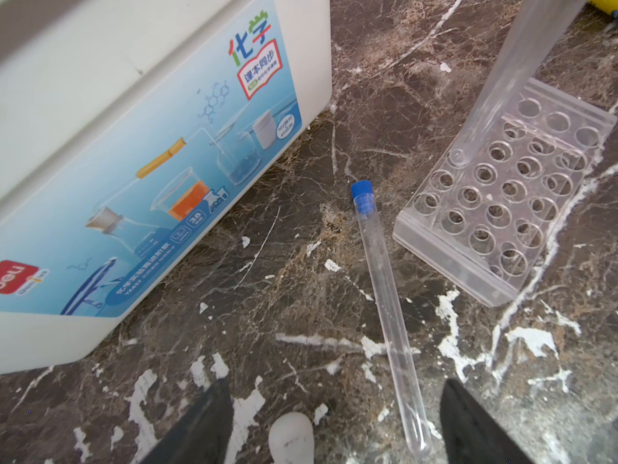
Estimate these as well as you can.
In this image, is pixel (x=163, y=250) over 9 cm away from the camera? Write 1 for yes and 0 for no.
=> 1
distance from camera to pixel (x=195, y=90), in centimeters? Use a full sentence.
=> The depth of pixel (x=195, y=90) is 14.3 cm.
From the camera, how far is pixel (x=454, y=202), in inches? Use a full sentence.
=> The estimated depth of pixel (x=454, y=202) from the camera is 6.8 in.
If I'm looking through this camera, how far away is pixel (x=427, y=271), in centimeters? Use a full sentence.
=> The distance between the lens and pixel (x=427, y=271) is 19.5 cm.
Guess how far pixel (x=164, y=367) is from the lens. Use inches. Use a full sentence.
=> In camera coordinates, pixel (x=164, y=367) has a depth of 8.2 in.
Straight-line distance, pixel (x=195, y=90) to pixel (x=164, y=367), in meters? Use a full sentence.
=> Measured in 3D, the distance from pixel (x=195, y=90) to pixel (x=164, y=367) is 0.167 m.
